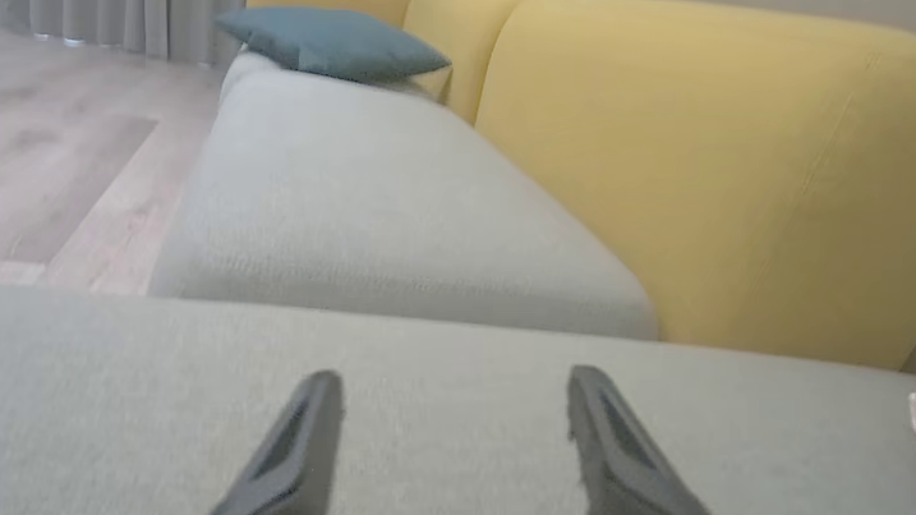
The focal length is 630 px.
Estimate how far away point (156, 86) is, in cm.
264.8
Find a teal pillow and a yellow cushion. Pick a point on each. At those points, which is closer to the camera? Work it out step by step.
Teal pillow: pixel (335, 42), depth ≈ 158.4 cm
Yellow cushion: pixel (773, 148), depth ≈ 66.4 cm
Depths: 66.4 < 158.4
Closer to the camera: yellow cushion
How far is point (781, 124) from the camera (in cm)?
65.9
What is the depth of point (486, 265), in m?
0.678
